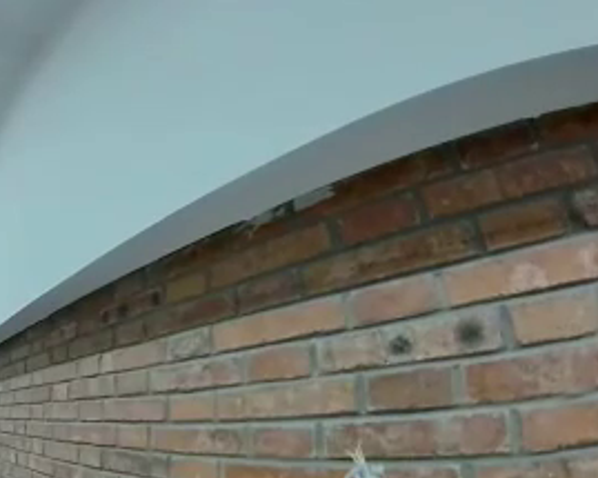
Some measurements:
Q: Measure how far point (47,61) and point (419,161) are from each other.
[a] 91.2 cm [b] 168.0 cm [c] 49.6 cm
A: [b]
Q: When you look at this photo, can you tell me which of the two, point (341,394) or point (287,287), is positioned farther away from the camera that took it?
[a] point (287,287) [b] point (341,394)
A: [a]
Q: For my depth test, please say which of point (467,181) and point (90,92) is the farther object.
[a] point (90,92) [b] point (467,181)
A: [a]
Q: Determine whether point (419,161) is located at a distance greater than 21 cm from the camera.
[a] Yes [b] No
A: [a]
Q: what depth is point (47,61) at
[a] 66.0 cm [b] 47.1 cm [c] 129.5 cm [d] 92.4 cm
A: [c]
Q: Point (1,250) is how far from the camera?
[a] 129.6 cm [b] 91.1 cm
A: [b]
Q: Distance from point (341,394) to point (1,250)?
[a] 210.6 cm [b] 631.1 cm [c] 121.7 cm [d] 364.6 cm
A: [c]
